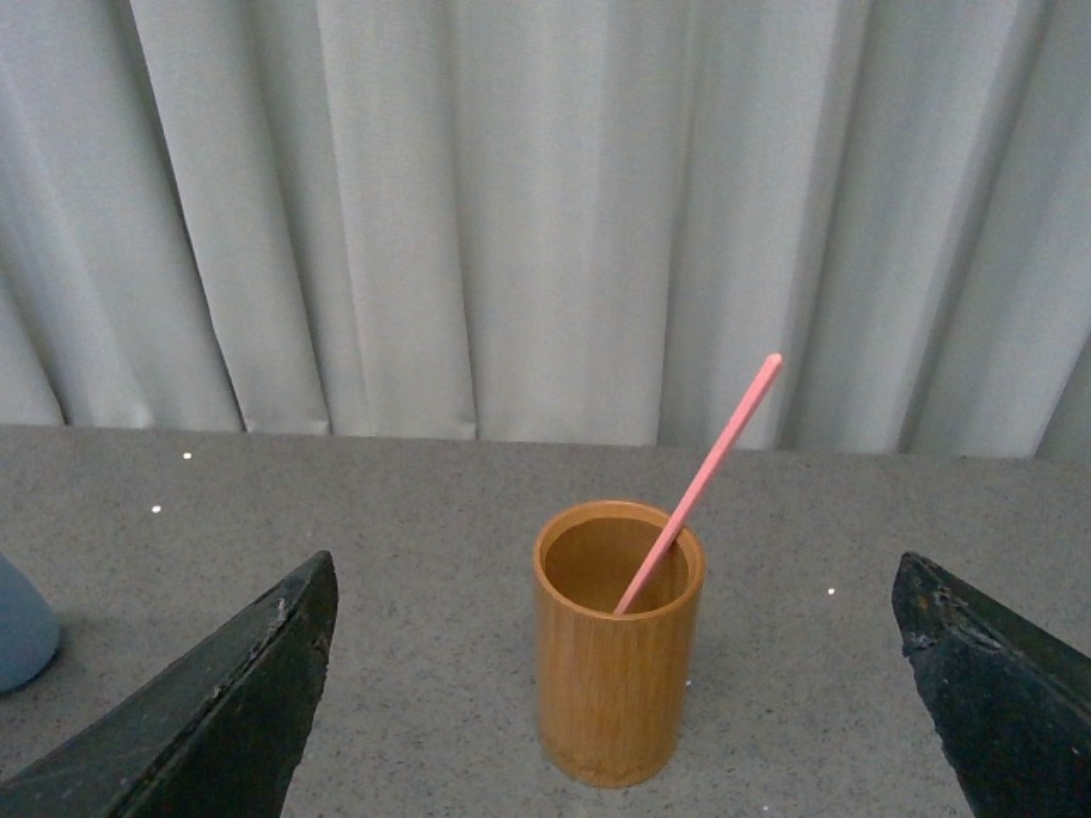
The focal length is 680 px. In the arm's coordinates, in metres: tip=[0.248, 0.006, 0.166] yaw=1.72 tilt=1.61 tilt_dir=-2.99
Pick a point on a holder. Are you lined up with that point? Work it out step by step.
Holder: at (617, 655)
Spot straight below the gripper: below the picture
Offset right in the picture ≈ 0.019 m
Offset up in the picture ≈ 0.138 m
Picture right, in the arm's axes = (cos(yaw), sin(yaw)) = (cos(1.72), sin(1.72)) = (-0.149, 0.989)
Picture up, in the arm's axes = (-sin(yaw), cos(yaw)) = (-0.989, -0.149)
Move = offset right × picture right + offset up × picture up = 0.019 × (-0.149, 0.989) + 0.138 × (-0.989, -0.149) = (-0.139, -0.002) m
New position = tip + move = (0.248, 0.006) + (-0.139, -0.002) = (0.109, 0.004) m
Distance to move = √((-0.139)² + (-0.002)²) = 0.139 m
Lined up (within 0.02 m)? 0.139 ≥ 0.02, so no
